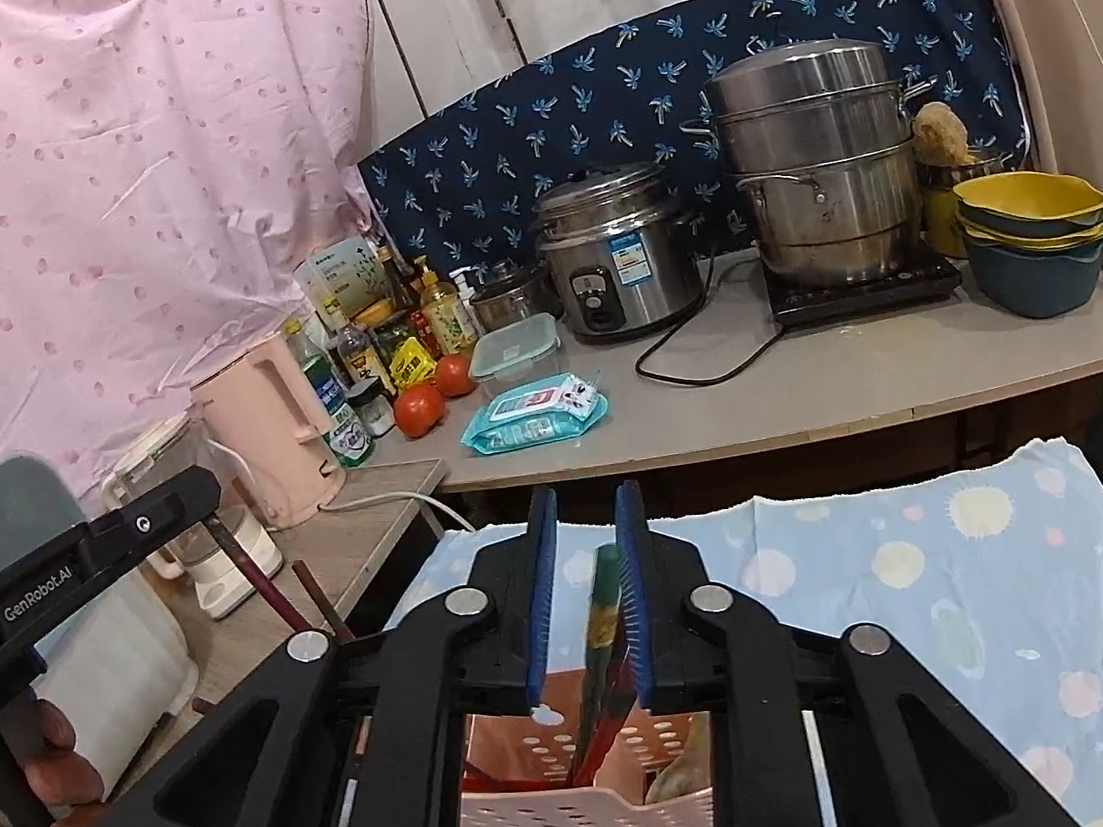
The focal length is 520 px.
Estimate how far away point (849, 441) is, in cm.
52.8
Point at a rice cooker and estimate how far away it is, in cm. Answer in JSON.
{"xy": [614, 239], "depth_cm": 75.7}
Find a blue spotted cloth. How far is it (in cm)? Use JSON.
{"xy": [456, 187], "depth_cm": 108.7}
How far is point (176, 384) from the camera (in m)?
0.64
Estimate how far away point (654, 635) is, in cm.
7.1
